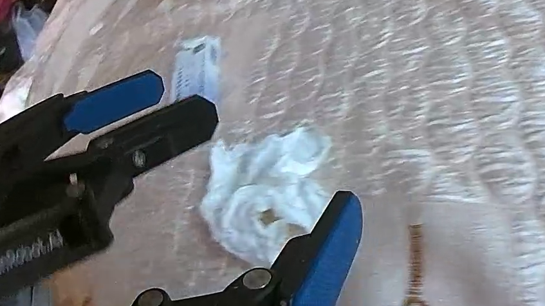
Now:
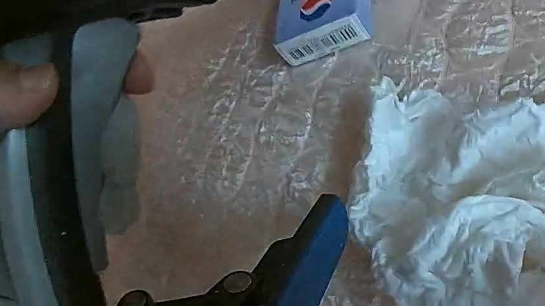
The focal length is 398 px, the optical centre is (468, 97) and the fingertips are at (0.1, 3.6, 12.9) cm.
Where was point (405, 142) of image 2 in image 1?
[229, 169]
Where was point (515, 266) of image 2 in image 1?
[259, 216]
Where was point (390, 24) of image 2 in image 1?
[228, 110]
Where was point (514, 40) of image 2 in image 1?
[288, 105]
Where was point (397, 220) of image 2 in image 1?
[224, 204]
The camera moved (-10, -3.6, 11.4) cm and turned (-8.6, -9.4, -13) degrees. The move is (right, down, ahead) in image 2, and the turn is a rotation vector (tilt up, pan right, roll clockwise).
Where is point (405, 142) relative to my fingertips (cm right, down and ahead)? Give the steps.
In image 1: (229, 169)
Lens distortion: too large to triangulate
Estimated depth ~ 13.9 cm
Right of the camera = (x - centre x) * depth / focal length = (405 - 468) * 13.9 / 398 = -2.2 cm
Down from the camera = (y - centre y) * depth / focal length = (142 - 97) * 13.9 / 398 = 1.6 cm
Offset = (right, down, depth) - fingertips = (-2.2, 1.6, 13.9) - (0.1, 3.6, 12.9) = (-2.3, -2.0, 1.0) cm
Is that point where the fingertips would close? maybe
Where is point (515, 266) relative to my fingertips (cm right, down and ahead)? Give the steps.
In image 1: (259, 216)
Lens distortion: too large to triangulate
Estimated depth ~ 11.5 cm
Right of the camera ~ 1.5 cm
Down from the camera ~ 5.2 cm
Offset = (right, down, depth) - fingertips = (1.5, 5.2, 11.5) - (0.1, 3.6, 12.9) = (1.4, 1.6, -1.4) cm
Is that point where the fingertips would close? maybe
